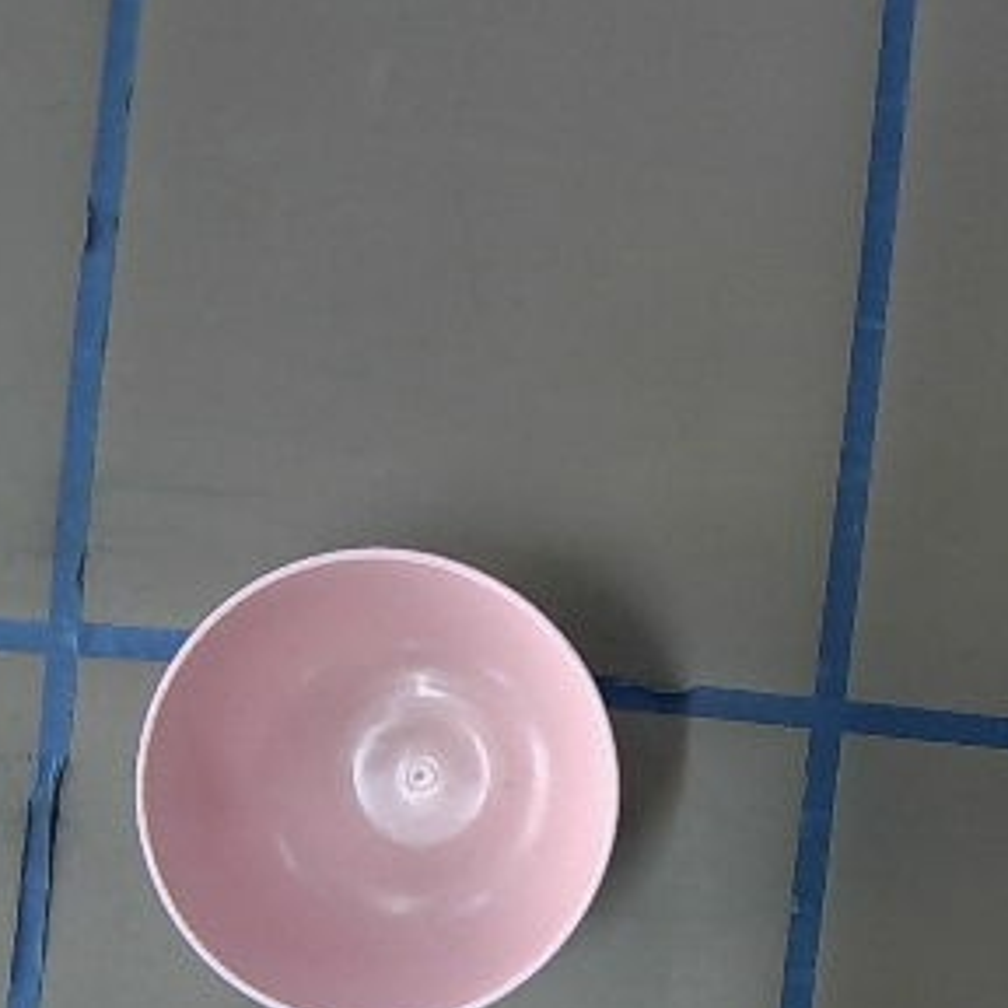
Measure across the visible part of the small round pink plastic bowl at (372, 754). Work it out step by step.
Actual span ≈ 13.4 cm
Edge pixels: (138, 791), (617, 791)
Span in pixels = 617 - 138 = 479 px
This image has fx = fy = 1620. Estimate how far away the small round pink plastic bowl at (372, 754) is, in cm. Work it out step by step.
Distance from the camera = focal length * actual span / span in pixels = 1620 * 13.4 / 479 = 45.3 cm
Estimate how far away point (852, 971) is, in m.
0.502
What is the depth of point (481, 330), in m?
0.504
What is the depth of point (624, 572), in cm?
50.3
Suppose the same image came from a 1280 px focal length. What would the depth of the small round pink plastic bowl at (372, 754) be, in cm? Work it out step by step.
Distance from the camera = focal length * actual span / span in pixels = 1280 * 13.4 / 479 = 35.8 cm
